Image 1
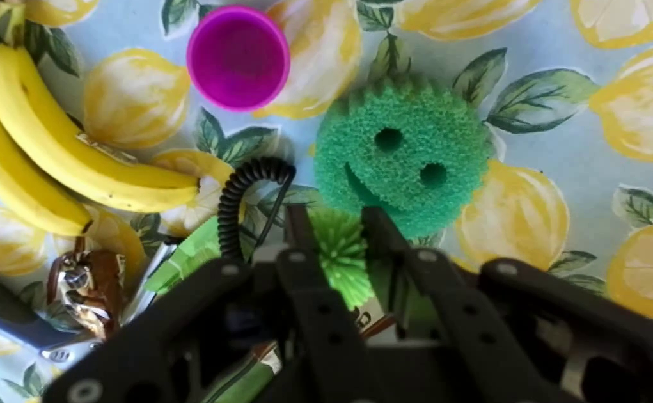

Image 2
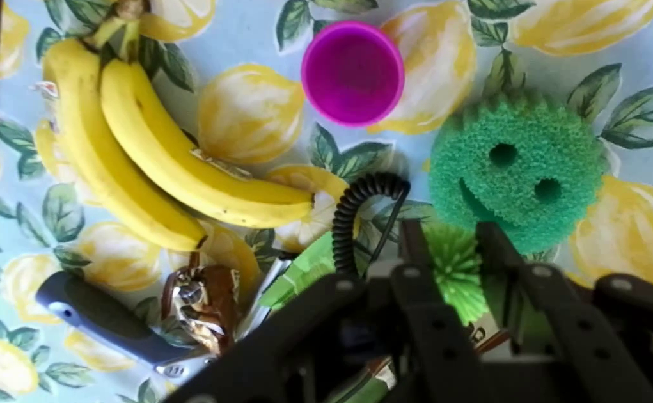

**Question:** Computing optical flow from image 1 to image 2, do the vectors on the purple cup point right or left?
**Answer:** Right

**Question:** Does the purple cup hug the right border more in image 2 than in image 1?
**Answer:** Yes

